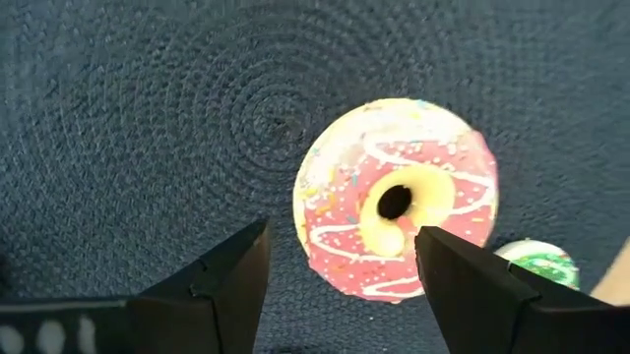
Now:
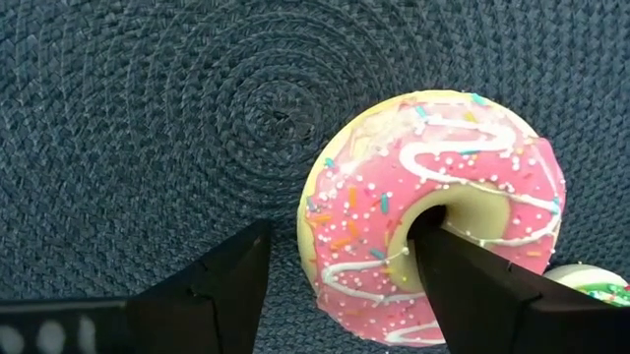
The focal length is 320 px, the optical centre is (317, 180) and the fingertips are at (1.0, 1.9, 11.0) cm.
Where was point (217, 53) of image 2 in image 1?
[231, 76]
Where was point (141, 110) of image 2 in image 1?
[175, 119]
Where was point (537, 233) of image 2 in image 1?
[477, 203]
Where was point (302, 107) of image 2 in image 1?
[296, 115]
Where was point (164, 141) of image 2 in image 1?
[192, 142]
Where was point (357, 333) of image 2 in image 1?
[342, 289]
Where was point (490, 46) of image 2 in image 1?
[439, 66]
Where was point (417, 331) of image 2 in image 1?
[389, 286]
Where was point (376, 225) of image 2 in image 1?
[349, 196]
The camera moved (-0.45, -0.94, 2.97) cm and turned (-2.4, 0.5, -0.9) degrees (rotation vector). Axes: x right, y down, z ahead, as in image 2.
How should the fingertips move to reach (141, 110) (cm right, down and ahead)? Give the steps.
Same point in image 1: (175, 119)
Lens distortion: small
Without the rotation = (175, 119) rotated by (2.4, -0.5, 0.9) degrees = (171, 102)
Parallax in x = 171 - 141 = 30 px
Pixels from centre = 171 - 317 = -146 px
Depth = (focal length * move right - pixels from centre * move ahead) / parallax = (320 * (-0.45) - (-146) * 2.97) / 30 = (-144 - (-433.62)) / 30 = 289.62 / 30 = 9.7 cm
Right of the camera = (x - centre x) * depth / focal length = (141 - 317) * 9.7 / 320 = -5.3 cm
Down from the camera = (y - centre y) * depth / focal length = (110 - 180) * 9.7 / 320 = -2.1 cm
From the fingertips = (right, down, depth) - fingertips = (-5.3, -2.1, 9.7) - (1.0, 1.9, 11.0) = (-6.3, -4.0, -1.3) cm
Between the fingers? no
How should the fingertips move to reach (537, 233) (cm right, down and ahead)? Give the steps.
Same point in image 1: (477, 203)
Lens distortion: small
Without the rotation = (477, 203) rotated by (2.4, -0.5, 0.9) degrees = (473, 192)
Parallax in x = 473 - 537 = -64 px
Pixels from centre = 473 - 317 = 156 px
Depth = (focal length * move right - pixels from centre * move ahead) / parallax = (320 * (-0.45) - 156 * 2.97) / (-64) = (-144 - 463.32) / (-64) = -607.32 / (-64) = 9.5 cm
Right of the camera = (x - centre x) * depth / focal length = (537 - 317) * 9.5 / 320 = 6.5 cm
Down from the camera = (y - centre y) * depth / focal length = (233 - 180) * 9.5 / 320 = 1.6 cm
From the fingertips = (right, down, depth) - fingertips = (6.5, 1.6, 9.5) - (1.0, 1.9, 11.0) = (5.5, -0.3, -1.5) cm
Between the fingers? no
